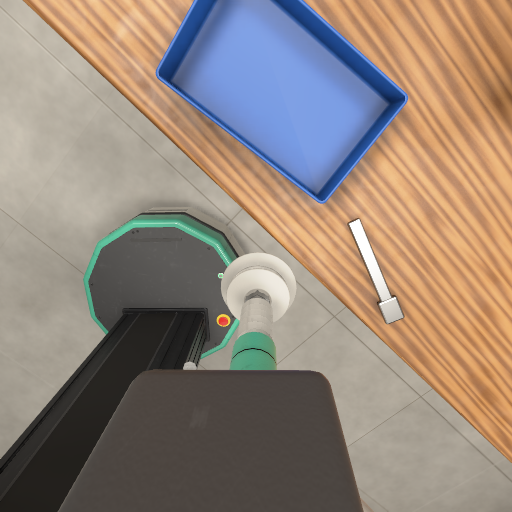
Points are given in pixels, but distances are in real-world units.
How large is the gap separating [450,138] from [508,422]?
1.759 feet

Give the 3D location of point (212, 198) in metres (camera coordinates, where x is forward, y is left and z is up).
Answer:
(1.216, 0.166, 0.219)

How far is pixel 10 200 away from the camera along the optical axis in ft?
4.074

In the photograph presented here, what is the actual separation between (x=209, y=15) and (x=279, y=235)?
298 millimetres

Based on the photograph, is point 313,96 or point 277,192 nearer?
point 313,96

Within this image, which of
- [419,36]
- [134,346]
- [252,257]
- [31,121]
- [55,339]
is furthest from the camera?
[55,339]

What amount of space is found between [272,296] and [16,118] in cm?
140.0

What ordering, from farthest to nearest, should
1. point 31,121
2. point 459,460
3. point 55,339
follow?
point 459,460, point 55,339, point 31,121

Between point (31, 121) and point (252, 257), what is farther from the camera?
point (31, 121)

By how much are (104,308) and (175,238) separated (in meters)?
0.368

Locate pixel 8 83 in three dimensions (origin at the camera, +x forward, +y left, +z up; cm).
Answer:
(110.7, 85.8, 59.8)

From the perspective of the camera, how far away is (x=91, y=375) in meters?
0.789

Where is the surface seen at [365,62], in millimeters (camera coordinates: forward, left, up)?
(367, -126, 222)

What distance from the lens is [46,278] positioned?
53.01 inches

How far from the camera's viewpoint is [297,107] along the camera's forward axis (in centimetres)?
42.6

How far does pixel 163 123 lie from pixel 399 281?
0.427 m

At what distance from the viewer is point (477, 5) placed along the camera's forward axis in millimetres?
389

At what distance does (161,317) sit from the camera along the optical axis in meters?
1.052

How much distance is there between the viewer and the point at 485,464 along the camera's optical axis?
1610 millimetres

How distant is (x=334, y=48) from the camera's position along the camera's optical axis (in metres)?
0.392

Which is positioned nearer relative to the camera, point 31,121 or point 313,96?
point 313,96

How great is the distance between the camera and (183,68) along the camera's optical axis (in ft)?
1.363

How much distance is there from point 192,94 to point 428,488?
2.146 meters
